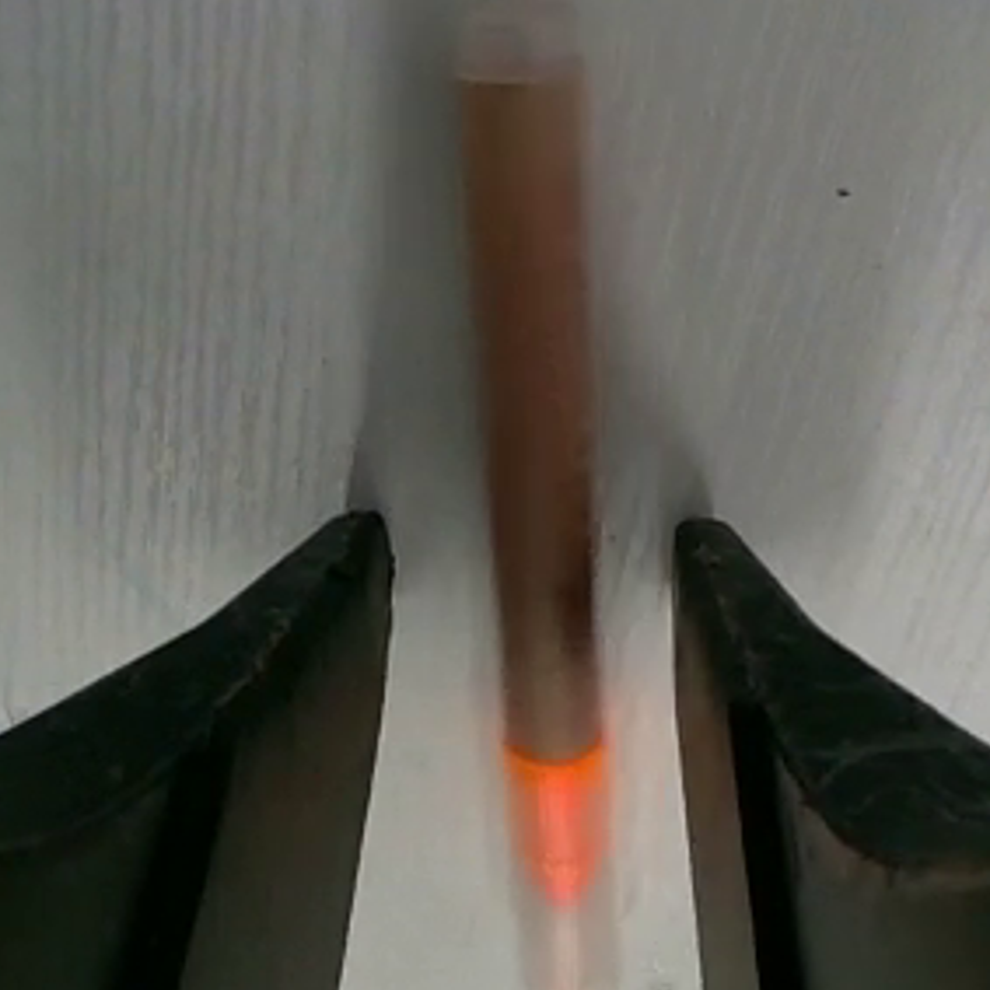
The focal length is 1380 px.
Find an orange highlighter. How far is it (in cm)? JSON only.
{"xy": [519, 75], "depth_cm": 12.7}
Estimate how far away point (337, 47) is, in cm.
12.6
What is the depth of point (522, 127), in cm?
12.9
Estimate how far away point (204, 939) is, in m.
0.081
